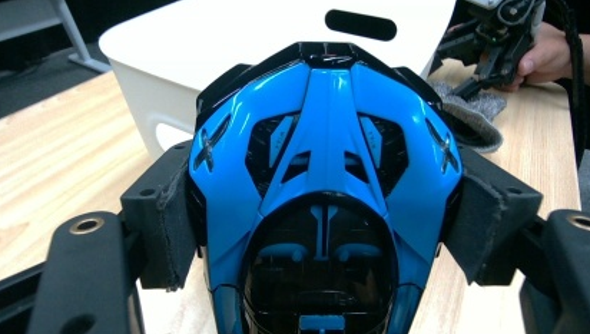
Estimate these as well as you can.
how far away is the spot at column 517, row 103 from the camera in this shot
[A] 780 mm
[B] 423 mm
[B] 423 mm
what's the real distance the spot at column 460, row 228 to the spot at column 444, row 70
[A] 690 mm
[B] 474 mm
[B] 474 mm
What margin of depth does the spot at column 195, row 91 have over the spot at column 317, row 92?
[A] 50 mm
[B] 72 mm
[B] 72 mm
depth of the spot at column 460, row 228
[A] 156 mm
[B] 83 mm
[B] 83 mm
